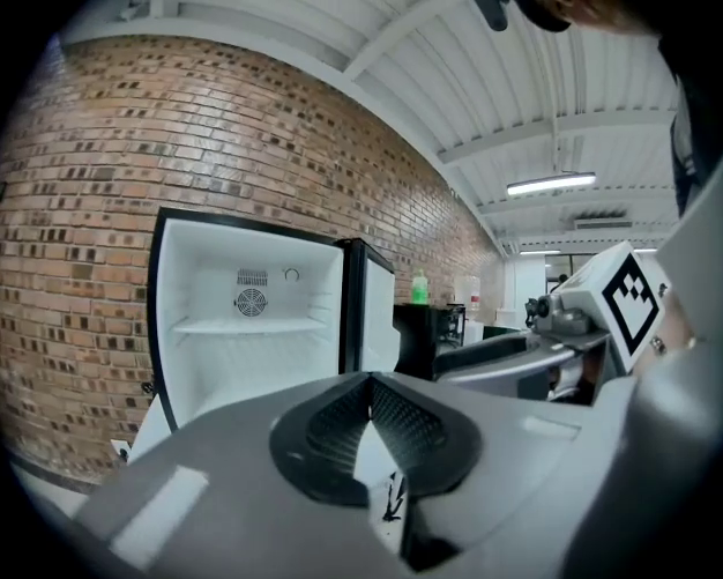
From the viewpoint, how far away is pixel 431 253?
147.0 cm

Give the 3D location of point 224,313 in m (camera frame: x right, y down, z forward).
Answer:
(-0.389, 0.070, 0.421)

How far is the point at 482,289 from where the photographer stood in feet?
9.013

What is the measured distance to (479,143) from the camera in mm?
1362

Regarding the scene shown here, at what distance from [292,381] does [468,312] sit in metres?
1.558

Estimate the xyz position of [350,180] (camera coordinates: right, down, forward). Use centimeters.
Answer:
(-6.5, -62.0, 89.4)

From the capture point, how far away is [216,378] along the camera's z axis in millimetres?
396

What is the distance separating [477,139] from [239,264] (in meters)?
2.529

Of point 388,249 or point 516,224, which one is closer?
point 388,249

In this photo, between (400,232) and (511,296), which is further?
(511,296)

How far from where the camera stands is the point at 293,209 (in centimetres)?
71.0

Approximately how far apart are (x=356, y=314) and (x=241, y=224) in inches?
12.09

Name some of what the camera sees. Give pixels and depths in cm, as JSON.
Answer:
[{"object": "fan grille", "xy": [250, 301], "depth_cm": 45.8}]

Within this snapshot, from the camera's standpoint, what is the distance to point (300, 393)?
0.077 metres

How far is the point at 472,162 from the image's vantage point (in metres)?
1.777

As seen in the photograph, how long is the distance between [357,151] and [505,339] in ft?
3.934

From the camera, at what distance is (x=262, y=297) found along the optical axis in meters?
0.484

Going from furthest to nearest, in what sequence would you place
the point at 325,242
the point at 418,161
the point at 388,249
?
the point at 418,161
the point at 388,249
the point at 325,242
